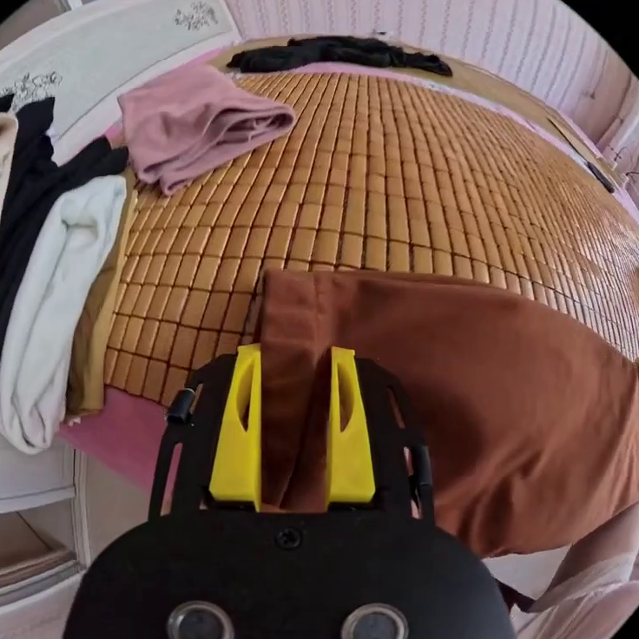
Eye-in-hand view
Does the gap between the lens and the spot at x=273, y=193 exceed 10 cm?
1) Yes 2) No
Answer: 1)
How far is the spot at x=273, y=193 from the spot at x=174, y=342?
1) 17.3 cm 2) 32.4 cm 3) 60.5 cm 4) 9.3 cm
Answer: 1)
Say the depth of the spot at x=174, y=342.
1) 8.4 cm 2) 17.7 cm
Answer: 2)
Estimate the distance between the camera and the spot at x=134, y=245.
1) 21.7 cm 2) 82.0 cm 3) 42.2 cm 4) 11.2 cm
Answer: 1)
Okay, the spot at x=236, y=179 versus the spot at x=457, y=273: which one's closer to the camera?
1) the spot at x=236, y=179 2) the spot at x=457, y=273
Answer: 2)
